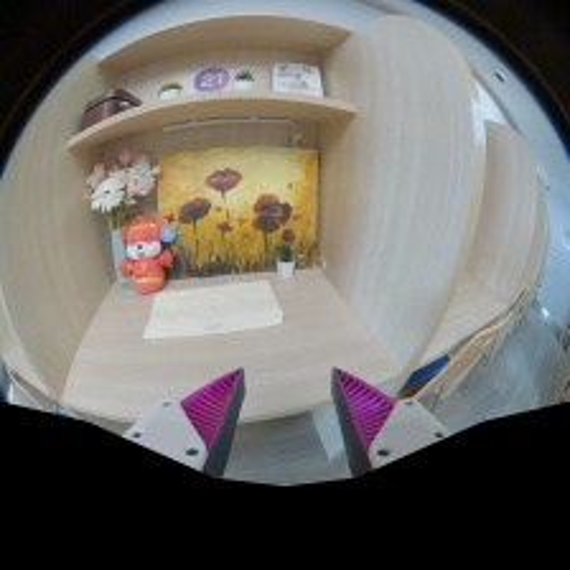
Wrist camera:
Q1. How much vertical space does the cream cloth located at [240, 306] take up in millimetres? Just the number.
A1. 23

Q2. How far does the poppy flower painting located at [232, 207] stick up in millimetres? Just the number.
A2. 371

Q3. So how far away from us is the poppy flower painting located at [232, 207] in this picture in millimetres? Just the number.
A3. 612

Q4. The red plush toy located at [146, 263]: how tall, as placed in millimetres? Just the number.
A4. 199

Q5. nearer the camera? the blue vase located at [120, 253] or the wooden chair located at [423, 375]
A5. blue vase

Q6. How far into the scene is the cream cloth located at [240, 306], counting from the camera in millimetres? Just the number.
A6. 540

